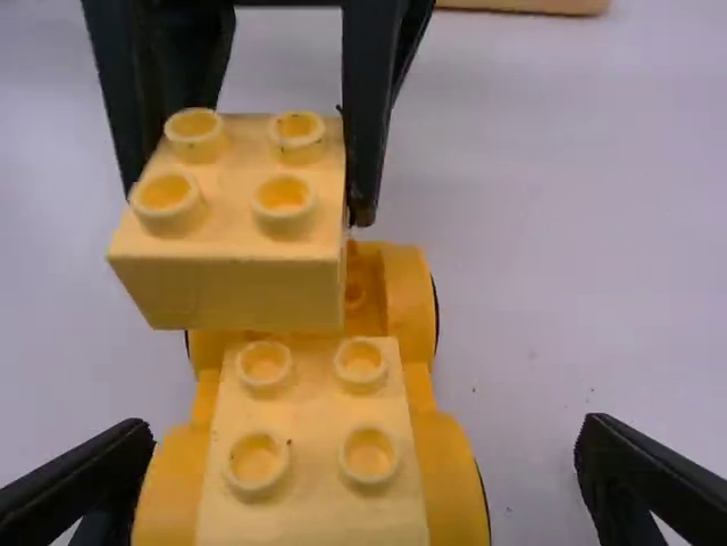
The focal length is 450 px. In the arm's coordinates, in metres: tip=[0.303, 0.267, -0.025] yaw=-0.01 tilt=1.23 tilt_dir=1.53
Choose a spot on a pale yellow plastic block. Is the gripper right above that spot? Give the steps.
Pale yellow plastic block: at (314, 465)
Spot straight below the gripper: (368, 441)
Gap right in the image ~ -0.010 m
Gap up in the image ~ -0.015 m
Image right, in the arm's axes = (cos(yaw), sin(yaw)) = (cos(-0.01), sin(-0.01)) = (1.000, -0.010)
Image up, in the arm's axes = (-sin(yaw), cos(yaw)) = (0.010, 1.000)
Move = gap right * image right + gap up * image up = -0.010 * (1.000, -0.010) + (-0.015) * (0.010, 1.000) = (-0.010, -0.015) m
New position = tip + move = (0.303, 0.267) + (-0.010, -0.015) = (0.293, 0.252) m
Distance to move = sqrt((-0.010)**2 + (-0.015)**2) = 0.018 m
Lined up (within 0.02 m)? 0.018 < 0.02, so yes
